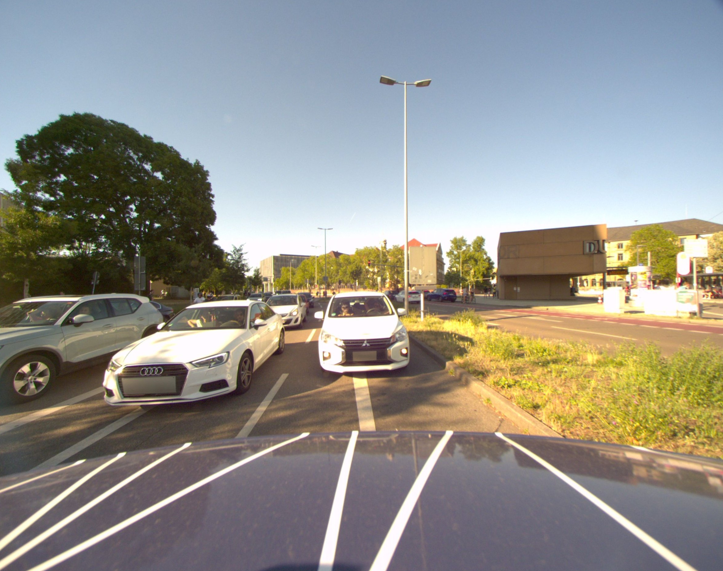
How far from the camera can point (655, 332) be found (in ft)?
32.5

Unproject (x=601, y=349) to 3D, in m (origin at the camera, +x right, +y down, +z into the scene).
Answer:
(6.37, 1.71, 7.51)

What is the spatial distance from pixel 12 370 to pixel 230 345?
10.2ft

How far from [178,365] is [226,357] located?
0.56 metres

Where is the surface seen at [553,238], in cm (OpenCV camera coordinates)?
(1966, -482, 2920)

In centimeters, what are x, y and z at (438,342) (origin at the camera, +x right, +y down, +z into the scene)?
(214, 159, 775)

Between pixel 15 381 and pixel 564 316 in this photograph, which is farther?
pixel 564 316

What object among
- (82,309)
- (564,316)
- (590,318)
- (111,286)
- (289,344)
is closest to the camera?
(82,309)

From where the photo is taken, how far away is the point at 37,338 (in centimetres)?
440

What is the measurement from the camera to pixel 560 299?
3179 cm

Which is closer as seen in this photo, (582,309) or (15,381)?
(15,381)

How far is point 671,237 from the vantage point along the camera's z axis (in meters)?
81.0

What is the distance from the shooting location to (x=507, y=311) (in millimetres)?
19017

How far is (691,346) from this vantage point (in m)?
7.72

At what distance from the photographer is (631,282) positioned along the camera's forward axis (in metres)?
19.6

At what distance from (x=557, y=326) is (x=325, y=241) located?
40.4 m

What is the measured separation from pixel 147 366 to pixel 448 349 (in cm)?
605

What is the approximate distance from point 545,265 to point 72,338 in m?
34.7

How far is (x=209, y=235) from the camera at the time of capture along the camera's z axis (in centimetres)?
3182

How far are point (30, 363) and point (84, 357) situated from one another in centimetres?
74

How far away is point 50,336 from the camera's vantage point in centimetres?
456

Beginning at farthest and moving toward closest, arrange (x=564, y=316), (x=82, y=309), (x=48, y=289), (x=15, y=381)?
(x=48, y=289)
(x=564, y=316)
(x=82, y=309)
(x=15, y=381)

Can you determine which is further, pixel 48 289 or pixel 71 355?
pixel 48 289
